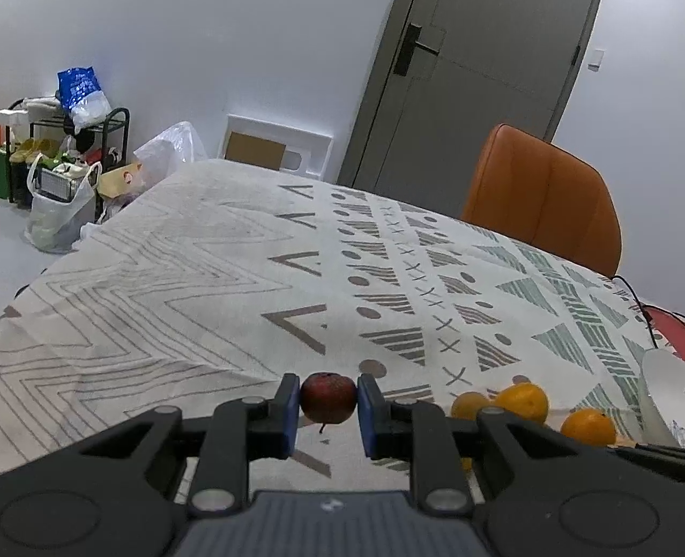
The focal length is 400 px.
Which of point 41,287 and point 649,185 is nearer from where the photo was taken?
point 41,287

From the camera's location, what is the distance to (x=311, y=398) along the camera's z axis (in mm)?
128

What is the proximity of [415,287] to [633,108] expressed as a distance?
4.636 ft

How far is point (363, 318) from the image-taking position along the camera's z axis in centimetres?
27.9

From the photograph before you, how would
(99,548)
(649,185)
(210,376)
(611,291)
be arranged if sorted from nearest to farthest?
(99,548)
(210,376)
(611,291)
(649,185)

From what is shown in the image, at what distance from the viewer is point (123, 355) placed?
193 mm

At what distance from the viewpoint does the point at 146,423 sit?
0.085 meters

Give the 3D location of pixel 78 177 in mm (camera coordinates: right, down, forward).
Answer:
(-1019, -399, 1267)

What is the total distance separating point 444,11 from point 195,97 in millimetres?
1108

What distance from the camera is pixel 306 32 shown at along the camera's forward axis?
139.5 centimetres

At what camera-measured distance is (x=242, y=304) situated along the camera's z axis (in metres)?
0.258

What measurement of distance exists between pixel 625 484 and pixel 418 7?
5.697ft

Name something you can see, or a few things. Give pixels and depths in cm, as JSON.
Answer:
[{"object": "rack", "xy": [109, 125], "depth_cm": 142.2}, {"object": "patterned tablecloth", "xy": [206, 280], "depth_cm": 27.0}, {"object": "small dark red fruit", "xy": [328, 398], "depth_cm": 12.8}, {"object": "orange chair", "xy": [544, 199], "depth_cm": 81.5}]

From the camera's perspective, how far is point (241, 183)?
44.0 cm

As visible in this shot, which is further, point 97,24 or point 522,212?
point 97,24

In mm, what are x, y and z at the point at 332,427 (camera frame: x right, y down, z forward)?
(-5, 79, 203)

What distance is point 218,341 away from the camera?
0.226 meters

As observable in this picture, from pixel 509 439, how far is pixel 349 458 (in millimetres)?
127
